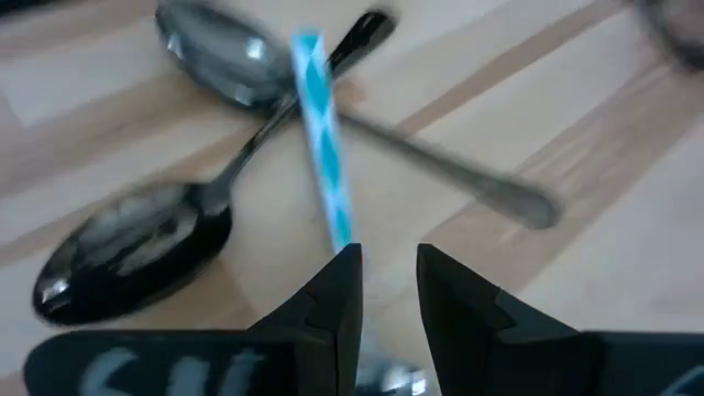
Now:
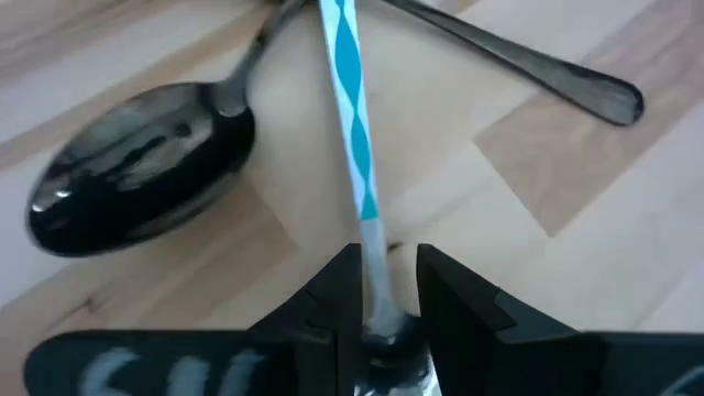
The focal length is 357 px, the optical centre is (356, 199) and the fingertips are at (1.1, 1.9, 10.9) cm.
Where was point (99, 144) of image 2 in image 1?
[99, 239]
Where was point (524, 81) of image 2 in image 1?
[462, 193]
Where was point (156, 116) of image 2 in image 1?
[149, 215]
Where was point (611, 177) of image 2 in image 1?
[532, 274]
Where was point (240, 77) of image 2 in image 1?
[225, 180]
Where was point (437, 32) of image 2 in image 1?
[395, 148]
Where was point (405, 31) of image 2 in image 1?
[370, 149]
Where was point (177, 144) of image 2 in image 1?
[164, 240]
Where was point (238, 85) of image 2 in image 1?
[223, 187]
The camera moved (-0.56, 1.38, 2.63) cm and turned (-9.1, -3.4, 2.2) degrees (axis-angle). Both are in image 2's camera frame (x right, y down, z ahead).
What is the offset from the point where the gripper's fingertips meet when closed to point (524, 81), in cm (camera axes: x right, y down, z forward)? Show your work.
Same point in image 1: (462, 193)
Lens distortion: small
With the camera's turn undone = (462, 193) rotated by (9.1, 3.4, -2.2) degrees = (486, 130)
Parallax in y = 130 - 81 = 49 px
Pixels from centre = 130 - 199 = -69 px
Depth = (focal length * move down - pixels from centre * move ahead) / parallax = (357 * 1.38 - (-69) * 2.63) / 49 = (492.66 - (-181.47)) / 49 = 674.13 / 49 = 13.8 cm
Right of the camera = (x - centre x) * depth / focal length = (524 - 356) * 13.8 / 357 = 6.5 cm
Down from the camera = (y - centre y) * depth / focal length = (81 - 199) * 13.8 / 357 = -4.6 cm
From the fingertips = (right, down, depth) - fingertips = (6.5, -4.6, 13.8) - (1.1, 1.9, 10.9) = (5.4, -6.5, 2.9) cm
Between the fingers? no
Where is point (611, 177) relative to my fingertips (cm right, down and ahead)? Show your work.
Same point in image 1: (532, 274)
Lens distortion: small
With the camera's turn undone = (532, 274) rotated by (9.1, 3.4, -2.2) degrees = (557, 210)
Parallax in x = 557 - 611 = -54 px
Pixels from centre = 557 - 356 = 201 px
Depth = (focal length * move right - pixels from centre * move ahead) / parallax = (357 * (-0.56) - 201 * 2.63) / (-54) = (-199.92 - 528.63) / (-54) = -728.55 / (-54) = 13.5 cm
Right of the camera: about 9.8 cm
Down from the camera: about -0.9 cm
From the fingertips = (right, down, depth) - fingertips = (9.8, -0.9, 13.5) - (1.1, 1.9, 10.9) = (8.7, -2.8, 2.6) cm
Between the fingers? no
